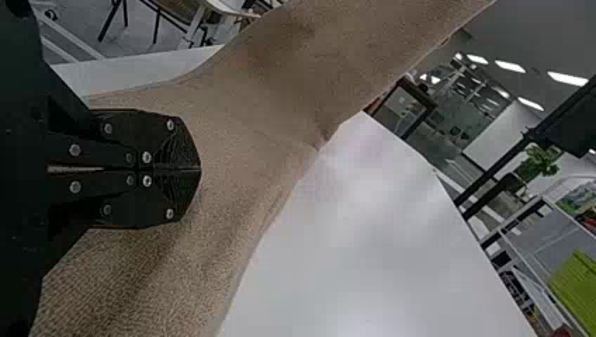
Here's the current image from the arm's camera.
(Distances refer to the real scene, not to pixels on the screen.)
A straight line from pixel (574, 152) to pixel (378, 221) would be 1.930 meters long.
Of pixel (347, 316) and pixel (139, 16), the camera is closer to pixel (347, 316).
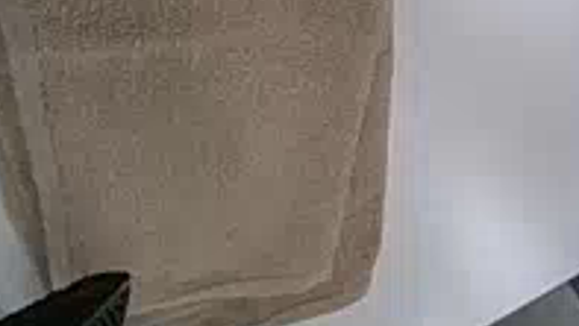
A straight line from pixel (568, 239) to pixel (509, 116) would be 0.271 meters long.
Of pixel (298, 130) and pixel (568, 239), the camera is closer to pixel (298, 130).
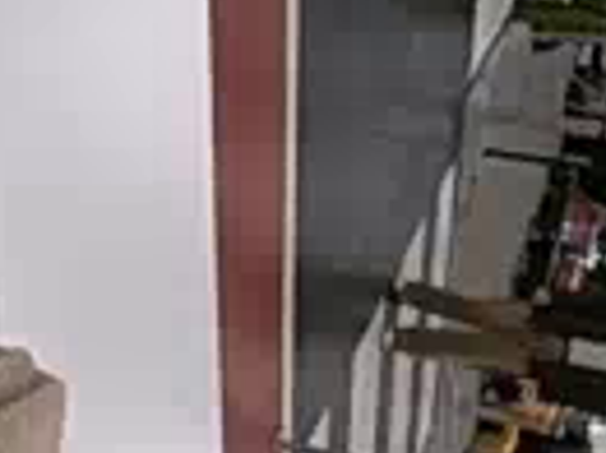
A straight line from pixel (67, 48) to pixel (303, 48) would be 3.099 meters long.
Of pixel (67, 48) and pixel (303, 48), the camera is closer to pixel (67, 48).
